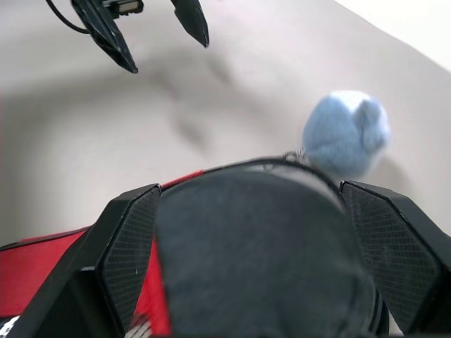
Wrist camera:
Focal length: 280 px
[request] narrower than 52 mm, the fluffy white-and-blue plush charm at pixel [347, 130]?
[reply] No.
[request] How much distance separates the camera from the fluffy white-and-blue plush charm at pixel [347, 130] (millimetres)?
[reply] 232
